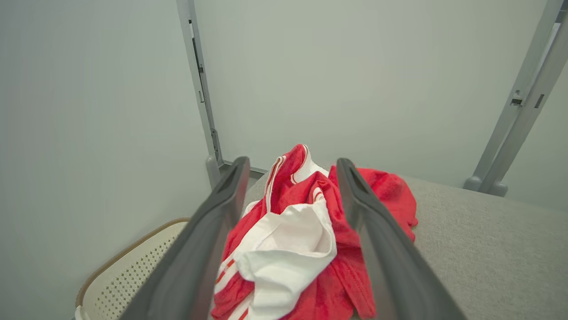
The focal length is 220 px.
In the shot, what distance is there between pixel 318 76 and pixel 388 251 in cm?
69.8

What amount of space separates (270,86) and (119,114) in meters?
0.477

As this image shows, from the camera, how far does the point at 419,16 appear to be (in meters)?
0.529

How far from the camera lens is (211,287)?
0.221 ft

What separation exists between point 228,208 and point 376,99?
67.8 cm

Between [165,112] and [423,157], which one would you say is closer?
[165,112]

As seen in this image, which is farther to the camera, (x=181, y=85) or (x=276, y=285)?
(x=181, y=85)

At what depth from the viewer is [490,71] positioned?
0.518 m

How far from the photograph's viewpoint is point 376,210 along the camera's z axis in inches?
2.93

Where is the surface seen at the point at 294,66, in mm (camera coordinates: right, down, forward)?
(37, -287, 714)

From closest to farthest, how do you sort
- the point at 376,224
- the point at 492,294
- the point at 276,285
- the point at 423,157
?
the point at 376,224 → the point at 276,285 → the point at 492,294 → the point at 423,157

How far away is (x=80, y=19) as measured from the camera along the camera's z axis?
1.178ft

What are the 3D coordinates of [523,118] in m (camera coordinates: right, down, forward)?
(0.622, -0.089, 0.529)

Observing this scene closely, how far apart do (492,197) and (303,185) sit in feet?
1.258

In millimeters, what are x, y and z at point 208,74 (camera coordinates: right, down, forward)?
(-302, -317, 868)

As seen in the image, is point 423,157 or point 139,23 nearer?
point 139,23

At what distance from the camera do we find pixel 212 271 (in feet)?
0.224

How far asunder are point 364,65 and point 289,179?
0.497 metres

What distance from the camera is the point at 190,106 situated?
631mm

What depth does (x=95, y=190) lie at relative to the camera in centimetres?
43.8

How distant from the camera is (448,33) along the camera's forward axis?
1.706 ft

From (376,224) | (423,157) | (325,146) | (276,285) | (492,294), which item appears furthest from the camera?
(325,146)

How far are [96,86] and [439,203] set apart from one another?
2.161ft
